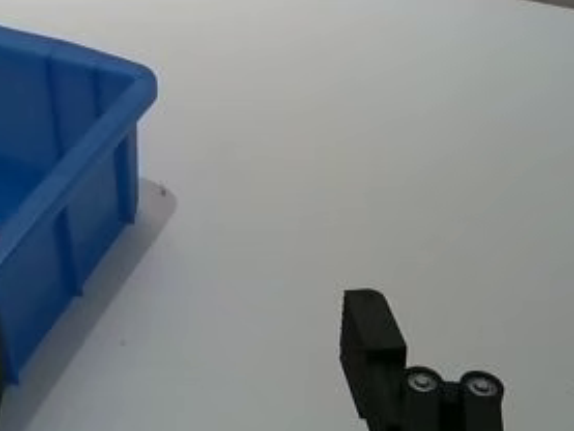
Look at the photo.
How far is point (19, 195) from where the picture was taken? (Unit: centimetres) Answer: around 36.9 cm
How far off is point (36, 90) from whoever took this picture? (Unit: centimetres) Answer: around 35.0 cm
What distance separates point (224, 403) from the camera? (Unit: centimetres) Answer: around 30.5 cm
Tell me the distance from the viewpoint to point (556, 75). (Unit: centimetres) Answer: around 46.8 cm
